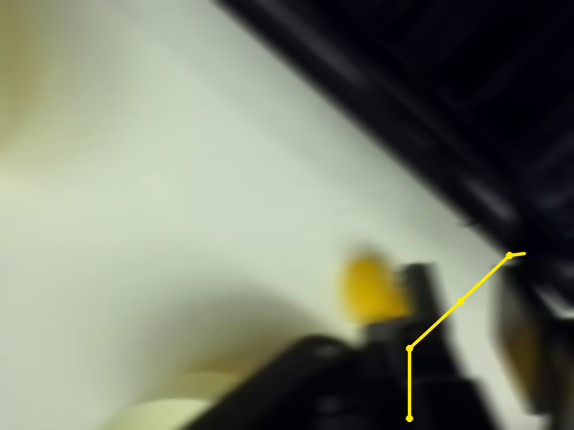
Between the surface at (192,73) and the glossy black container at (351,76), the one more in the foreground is the glossy black container at (351,76).
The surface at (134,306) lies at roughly 22 centimeters from the camera.
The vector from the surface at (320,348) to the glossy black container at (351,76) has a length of 6 centimeters.
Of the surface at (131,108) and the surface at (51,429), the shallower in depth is the surface at (131,108).
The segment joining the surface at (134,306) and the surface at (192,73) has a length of 8 centimeters.
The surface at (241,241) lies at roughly 21 centimeters from the camera.
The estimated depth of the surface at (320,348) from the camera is 12 centimeters.
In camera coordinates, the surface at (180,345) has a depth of 23 centimeters.
